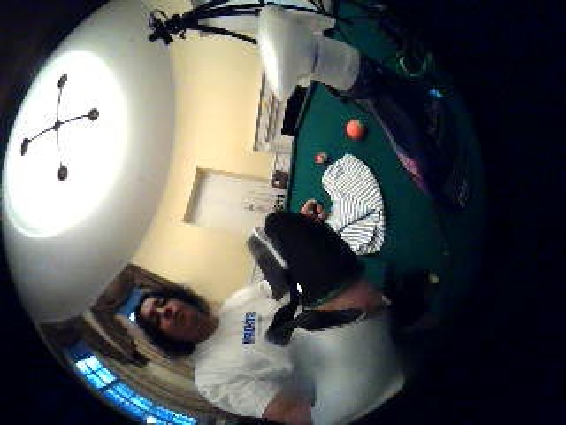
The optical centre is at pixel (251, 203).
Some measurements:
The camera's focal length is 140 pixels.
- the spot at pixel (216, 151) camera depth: 3.40 m.
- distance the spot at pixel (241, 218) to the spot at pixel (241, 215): 0.09 m.
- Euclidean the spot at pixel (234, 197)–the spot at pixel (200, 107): 2.56 m.
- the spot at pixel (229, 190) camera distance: 3.62 m.
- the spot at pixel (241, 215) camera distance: 3.39 m.
